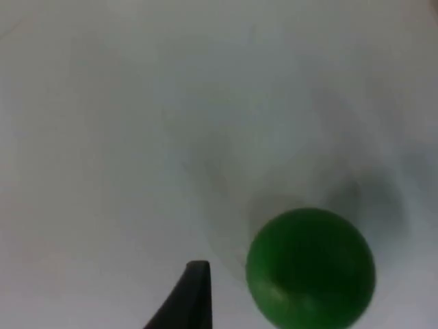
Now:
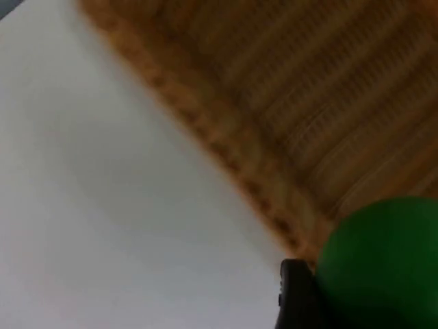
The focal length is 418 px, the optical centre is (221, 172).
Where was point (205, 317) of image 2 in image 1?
[418, 233]
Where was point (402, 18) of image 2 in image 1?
out of view
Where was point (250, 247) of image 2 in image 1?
out of view
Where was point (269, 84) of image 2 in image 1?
out of view
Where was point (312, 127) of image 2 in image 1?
out of view
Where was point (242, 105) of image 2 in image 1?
out of view
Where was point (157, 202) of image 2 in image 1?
[396, 36]
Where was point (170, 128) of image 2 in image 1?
out of view
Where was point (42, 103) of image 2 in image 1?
out of view
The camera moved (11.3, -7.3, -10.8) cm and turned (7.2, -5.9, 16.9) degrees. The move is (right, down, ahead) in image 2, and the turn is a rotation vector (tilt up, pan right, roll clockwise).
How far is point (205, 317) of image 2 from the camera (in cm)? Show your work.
Same point in image 1: (418, 233)
Lens distortion: small
Without the rotation = (418, 233) rotated by (-7.2, 5.9, -16.9) degrees = (495, 220)
Disparity in x = 495 - 205 = 290 px
Pixels from centre = 495 - 221 = 274 px
Depth = (focal length * move right - pixels from centre * move ahead) / disparity = (418 * 11.3 - 274 * (-10.8)) / 290 = (4723.4 - (-2959.2)) / 290 = 7682.6 / 290 = 26.5 cm
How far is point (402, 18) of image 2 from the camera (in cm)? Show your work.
Same point in image 1: out of view, so can't triangulate
Depth by eye ~ 26.6 cm
